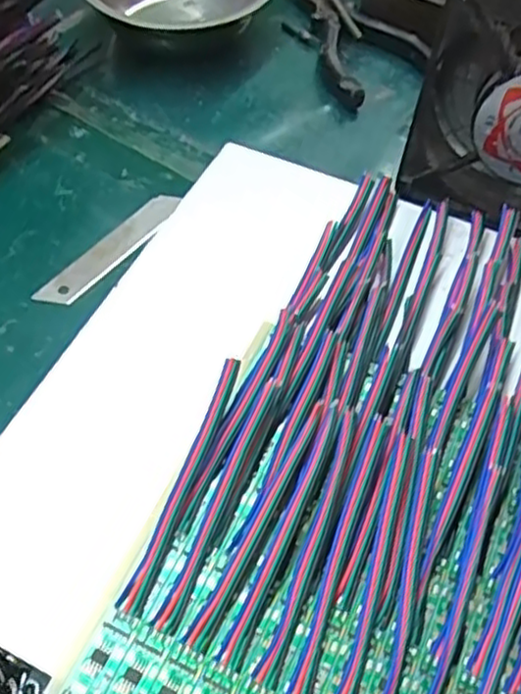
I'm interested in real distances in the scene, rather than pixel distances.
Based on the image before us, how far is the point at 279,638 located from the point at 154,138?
0.982 feet

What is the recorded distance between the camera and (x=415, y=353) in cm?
28.9

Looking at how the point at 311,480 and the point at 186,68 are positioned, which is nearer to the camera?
the point at 311,480

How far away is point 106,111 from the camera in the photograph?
0.425 m

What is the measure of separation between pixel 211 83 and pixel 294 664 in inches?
13.83

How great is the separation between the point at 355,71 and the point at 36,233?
0.235 meters

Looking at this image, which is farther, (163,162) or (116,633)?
(163,162)

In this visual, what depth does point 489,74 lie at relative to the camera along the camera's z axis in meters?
0.333

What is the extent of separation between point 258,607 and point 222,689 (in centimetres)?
2.8

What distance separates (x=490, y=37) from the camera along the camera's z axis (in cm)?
31.7

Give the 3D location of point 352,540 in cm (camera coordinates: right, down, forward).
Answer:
(3.2, 6.7, 23.7)

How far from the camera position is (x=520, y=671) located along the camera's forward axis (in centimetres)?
21.9

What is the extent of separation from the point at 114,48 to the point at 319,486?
344 mm

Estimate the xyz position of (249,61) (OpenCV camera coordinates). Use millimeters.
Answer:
(-8, -187, 461)

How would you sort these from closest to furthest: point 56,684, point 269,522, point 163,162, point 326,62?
point 56,684 → point 269,522 → point 163,162 → point 326,62

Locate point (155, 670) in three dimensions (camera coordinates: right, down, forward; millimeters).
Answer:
(-33, 102, 211)

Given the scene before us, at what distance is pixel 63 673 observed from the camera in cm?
20.9

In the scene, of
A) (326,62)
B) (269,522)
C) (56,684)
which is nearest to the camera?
(56,684)

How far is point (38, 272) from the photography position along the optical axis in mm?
347

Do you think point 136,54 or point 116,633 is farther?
point 136,54

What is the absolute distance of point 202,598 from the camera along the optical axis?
8.87 inches

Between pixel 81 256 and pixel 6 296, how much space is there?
4.4 centimetres

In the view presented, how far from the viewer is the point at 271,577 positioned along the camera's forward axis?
0.231 metres
